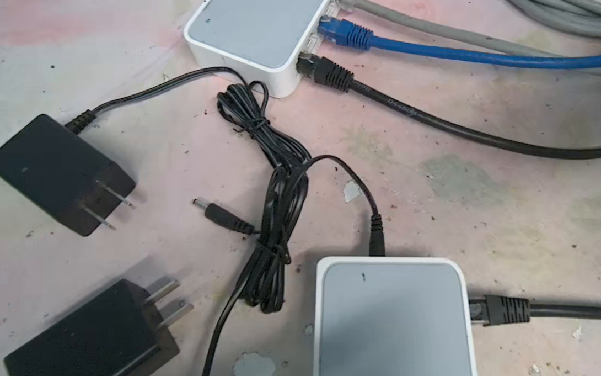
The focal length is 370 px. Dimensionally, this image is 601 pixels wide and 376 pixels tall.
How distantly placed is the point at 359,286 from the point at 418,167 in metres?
0.084

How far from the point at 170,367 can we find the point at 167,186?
8.9 cm

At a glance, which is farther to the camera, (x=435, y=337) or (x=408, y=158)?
(x=408, y=158)

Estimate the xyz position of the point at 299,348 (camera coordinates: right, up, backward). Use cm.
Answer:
(0.1, -7.3, -18.1)

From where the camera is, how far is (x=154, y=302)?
196mm

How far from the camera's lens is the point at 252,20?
0.240m

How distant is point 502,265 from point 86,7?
31.5 cm

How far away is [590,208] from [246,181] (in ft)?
0.670

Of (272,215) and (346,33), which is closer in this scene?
(272,215)

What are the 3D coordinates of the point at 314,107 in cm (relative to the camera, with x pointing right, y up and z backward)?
(1.1, 4.7, -24.0)

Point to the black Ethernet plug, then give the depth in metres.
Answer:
(501, 311), 0.163 metres

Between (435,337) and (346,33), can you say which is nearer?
(435,337)

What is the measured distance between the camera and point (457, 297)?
6.35 inches

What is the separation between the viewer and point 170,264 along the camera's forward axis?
20.5 centimetres

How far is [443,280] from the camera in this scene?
0.542 feet

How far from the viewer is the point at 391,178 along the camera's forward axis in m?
0.214

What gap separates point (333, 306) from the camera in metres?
0.165

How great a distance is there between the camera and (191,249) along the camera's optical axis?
0.679 ft
